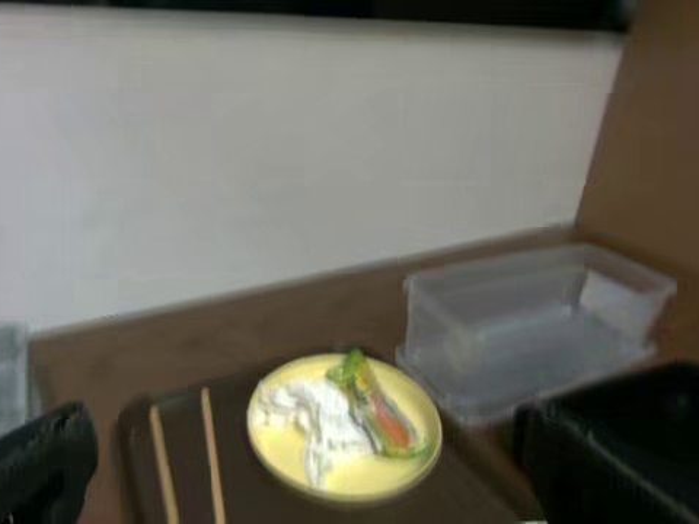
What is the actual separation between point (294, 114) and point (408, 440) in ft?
1.430

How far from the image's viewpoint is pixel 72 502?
0.084 m

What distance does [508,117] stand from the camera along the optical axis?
85.6 cm

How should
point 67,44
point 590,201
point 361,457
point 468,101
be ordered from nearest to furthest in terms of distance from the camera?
point 361,457 < point 67,44 < point 468,101 < point 590,201

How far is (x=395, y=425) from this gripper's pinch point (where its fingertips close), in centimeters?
38.8

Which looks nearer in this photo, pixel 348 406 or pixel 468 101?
pixel 348 406

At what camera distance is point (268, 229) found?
68.8 cm

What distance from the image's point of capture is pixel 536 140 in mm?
917

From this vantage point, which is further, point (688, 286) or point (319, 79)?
point (688, 286)

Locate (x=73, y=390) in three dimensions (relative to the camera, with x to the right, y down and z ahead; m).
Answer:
(-0.297, 0.139, 0.482)

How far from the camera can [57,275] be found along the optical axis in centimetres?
55.4

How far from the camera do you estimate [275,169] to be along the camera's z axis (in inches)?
25.90

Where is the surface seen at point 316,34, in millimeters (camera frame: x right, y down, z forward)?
(-44, -298, 615)

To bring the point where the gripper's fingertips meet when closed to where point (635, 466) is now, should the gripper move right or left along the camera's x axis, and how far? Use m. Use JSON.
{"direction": "right", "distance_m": 0.049}

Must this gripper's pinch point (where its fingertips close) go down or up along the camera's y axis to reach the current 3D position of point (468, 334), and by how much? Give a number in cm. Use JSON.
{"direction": "down", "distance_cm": 3.5}

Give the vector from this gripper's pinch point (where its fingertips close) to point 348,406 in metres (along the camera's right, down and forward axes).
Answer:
(0.008, 0.105, 0.360)

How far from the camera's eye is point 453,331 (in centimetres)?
47.5

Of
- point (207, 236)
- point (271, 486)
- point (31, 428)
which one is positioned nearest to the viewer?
point (31, 428)

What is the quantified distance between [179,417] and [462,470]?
27.3cm

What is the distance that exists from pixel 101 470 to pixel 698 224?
1002mm

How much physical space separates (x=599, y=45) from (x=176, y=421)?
952mm

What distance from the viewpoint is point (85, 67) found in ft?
1.608

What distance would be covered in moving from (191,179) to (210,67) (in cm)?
14.0

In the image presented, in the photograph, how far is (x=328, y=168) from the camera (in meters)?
0.702

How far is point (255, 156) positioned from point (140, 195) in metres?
0.160

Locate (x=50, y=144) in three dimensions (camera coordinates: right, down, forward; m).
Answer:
(-0.335, -0.132, 0.499)

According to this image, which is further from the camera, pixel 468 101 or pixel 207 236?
pixel 468 101
